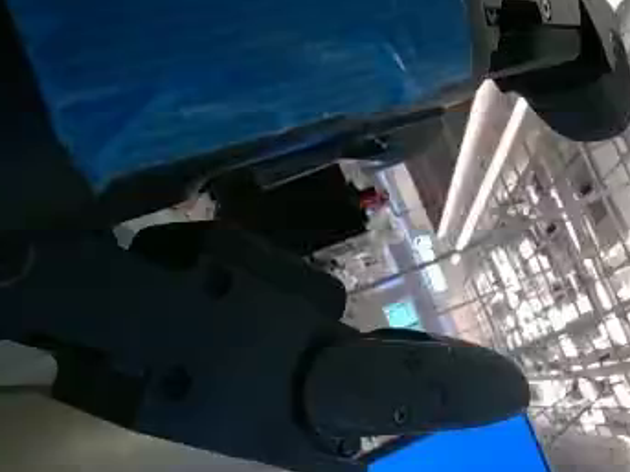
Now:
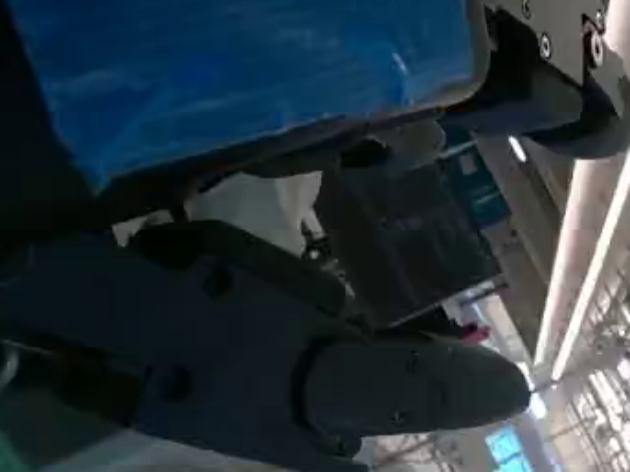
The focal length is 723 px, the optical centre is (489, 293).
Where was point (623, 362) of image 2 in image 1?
[525, 241]
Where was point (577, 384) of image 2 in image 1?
[478, 260]
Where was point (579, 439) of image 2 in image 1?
[476, 314]
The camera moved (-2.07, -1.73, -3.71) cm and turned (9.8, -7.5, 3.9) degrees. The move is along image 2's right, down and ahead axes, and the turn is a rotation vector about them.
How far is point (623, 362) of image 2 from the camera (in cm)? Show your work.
In image 1: (525, 241)
Lens distortion: small
Corrected for the turn = (525, 241) rotated by (-9.8, 7.5, -3.9) degrees = (622, 360)
Parallax in y = 360 − 362 = -2 px, too small to triangulate
Depth ≈ 559.9 cm
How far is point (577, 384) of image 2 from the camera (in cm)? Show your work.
In image 1: (478, 260)
Lens distortion: small
Corrected for the turn = (478, 260) rotated by (-9.8, 7.5, -3.9) degrees = (575, 382)
Parallax in x = 575 − 577 = -2 px, too small to triangulate
Depth ≈ 536.5 cm
